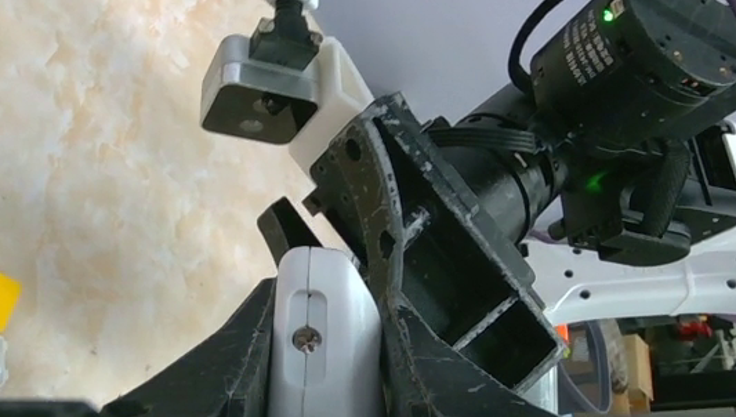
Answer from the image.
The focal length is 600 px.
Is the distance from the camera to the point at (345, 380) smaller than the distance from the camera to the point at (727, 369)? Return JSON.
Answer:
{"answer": true}
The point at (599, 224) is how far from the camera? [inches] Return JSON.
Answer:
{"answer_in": 11.2}
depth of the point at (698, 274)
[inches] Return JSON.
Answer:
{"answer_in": 17.4}
